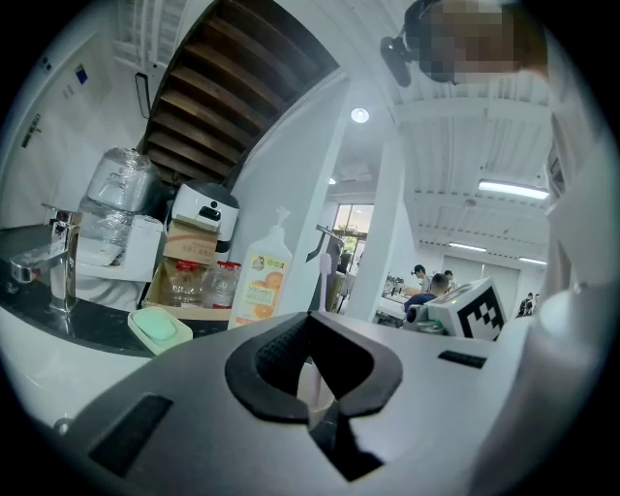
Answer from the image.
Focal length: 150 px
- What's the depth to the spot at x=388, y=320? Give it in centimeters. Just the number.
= 131.3
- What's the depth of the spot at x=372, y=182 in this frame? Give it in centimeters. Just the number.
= 280.6
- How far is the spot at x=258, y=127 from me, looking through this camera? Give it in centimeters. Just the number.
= 127.1
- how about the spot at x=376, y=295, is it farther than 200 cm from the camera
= No
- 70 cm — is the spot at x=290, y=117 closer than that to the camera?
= No
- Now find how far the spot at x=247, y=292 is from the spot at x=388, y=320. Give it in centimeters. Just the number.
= 156.1
